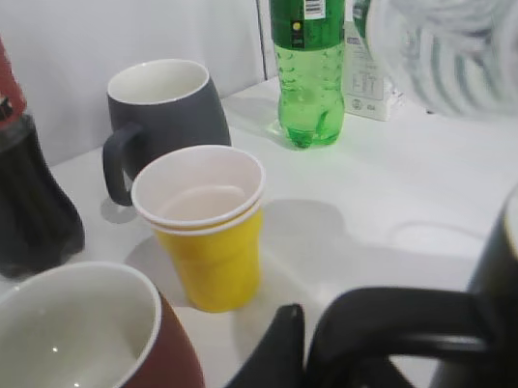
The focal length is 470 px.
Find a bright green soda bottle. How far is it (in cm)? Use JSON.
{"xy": [307, 67], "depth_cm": 39.9}
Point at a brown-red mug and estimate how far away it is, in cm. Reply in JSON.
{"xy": [74, 384], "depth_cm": 23.6}
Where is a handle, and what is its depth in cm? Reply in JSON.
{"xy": [402, 322], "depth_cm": 8.0}
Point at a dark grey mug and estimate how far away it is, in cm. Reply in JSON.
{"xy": [159, 109], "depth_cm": 34.8}
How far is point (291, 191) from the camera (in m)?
0.39
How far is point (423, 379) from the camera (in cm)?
25.4
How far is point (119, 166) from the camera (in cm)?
33.1
